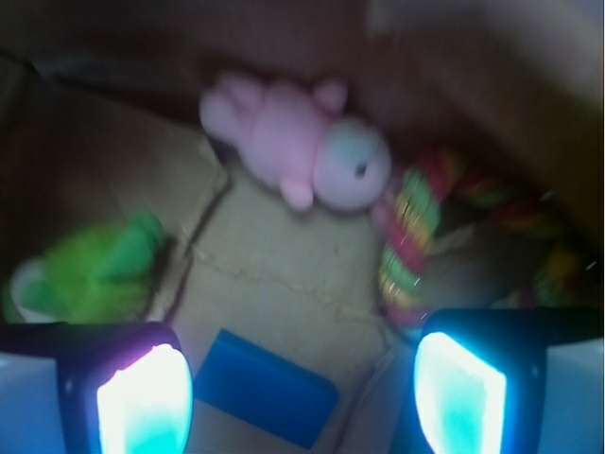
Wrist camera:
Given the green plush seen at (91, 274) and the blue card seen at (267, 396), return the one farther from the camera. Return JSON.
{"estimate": "blue card"}
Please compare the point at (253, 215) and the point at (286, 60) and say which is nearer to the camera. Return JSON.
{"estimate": "point at (286, 60)"}
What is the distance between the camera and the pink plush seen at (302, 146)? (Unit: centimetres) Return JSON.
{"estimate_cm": 12.3}
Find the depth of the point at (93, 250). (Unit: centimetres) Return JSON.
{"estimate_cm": 11.4}
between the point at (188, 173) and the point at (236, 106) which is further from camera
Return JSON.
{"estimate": "point at (188, 173)"}
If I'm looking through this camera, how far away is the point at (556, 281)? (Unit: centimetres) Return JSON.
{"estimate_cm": 11.7}
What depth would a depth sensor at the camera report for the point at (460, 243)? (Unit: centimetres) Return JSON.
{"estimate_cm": 13.5}
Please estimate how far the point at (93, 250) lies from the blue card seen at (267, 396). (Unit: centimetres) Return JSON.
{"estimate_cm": 9.7}
